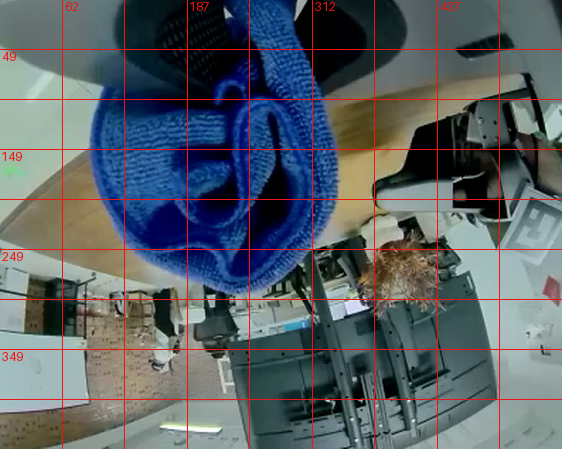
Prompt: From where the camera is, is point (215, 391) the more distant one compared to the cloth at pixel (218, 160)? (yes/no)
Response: Yes.

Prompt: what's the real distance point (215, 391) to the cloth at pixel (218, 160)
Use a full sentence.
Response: A string stretched from point (215, 391) to the cloth at pixel (218, 160) would measure 477.8 cm.

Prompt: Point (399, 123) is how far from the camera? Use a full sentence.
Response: The depth at point (399, 123) is 27.9 cm.

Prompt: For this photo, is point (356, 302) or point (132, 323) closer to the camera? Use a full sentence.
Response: The nearer to the camera, of point (356, 302) and point (132, 323), is point (356, 302).

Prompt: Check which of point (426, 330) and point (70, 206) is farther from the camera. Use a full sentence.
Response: Between point (426, 330) and point (70, 206), the greater distance from the camera belongs to point (426, 330).

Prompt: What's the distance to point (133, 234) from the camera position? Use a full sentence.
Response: The camera sees point (133, 234) at a depth of 6.8 cm.

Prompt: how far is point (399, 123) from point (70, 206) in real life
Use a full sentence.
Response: The distance separating point (70, 206) and point (399, 123) is roughly 50.3 cm.

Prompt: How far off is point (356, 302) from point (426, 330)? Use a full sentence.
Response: The real-world distance between point (426, 330) and point (356, 302) is approximately 196.3 cm.

